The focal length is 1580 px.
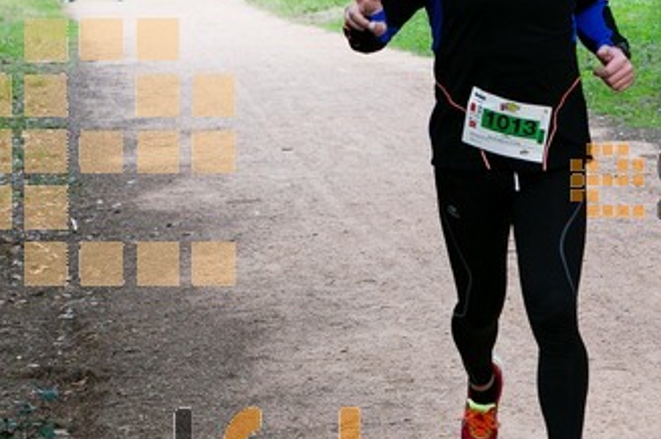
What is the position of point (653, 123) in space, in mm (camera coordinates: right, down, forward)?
(3028, -897, 14612)

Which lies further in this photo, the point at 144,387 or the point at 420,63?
the point at 420,63

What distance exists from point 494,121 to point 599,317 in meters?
3.29

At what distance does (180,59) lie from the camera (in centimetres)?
2305

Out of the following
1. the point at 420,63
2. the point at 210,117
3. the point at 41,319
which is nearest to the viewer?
the point at 41,319

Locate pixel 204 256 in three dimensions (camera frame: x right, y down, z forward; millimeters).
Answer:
(-824, 245, 10521)

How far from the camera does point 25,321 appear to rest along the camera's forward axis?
31.1 ft

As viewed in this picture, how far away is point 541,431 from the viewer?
656 centimetres

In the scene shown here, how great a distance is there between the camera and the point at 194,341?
852 cm

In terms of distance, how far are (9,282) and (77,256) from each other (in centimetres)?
64

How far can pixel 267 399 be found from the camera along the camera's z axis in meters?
7.33

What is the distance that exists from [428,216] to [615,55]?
231 inches

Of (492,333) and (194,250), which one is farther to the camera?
(194,250)

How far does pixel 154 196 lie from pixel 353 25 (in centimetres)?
756

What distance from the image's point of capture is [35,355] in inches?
344

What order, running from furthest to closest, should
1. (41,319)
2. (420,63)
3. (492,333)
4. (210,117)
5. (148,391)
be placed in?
1. (420,63)
2. (210,117)
3. (41,319)
4. (148,391)
5. (492,333)

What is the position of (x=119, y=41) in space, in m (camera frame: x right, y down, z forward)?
(-3.48, -2.97, 26.62)

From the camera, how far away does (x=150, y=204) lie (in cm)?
1250

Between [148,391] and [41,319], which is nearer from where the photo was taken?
[148,391]

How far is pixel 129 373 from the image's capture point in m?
8.04

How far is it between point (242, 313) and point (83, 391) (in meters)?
1.36

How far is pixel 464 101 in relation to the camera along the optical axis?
5328mm

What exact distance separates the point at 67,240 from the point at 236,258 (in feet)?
5.59
